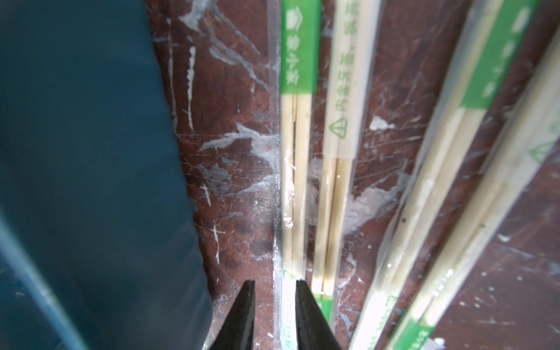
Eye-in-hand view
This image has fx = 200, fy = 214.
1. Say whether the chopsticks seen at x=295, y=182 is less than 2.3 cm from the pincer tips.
No
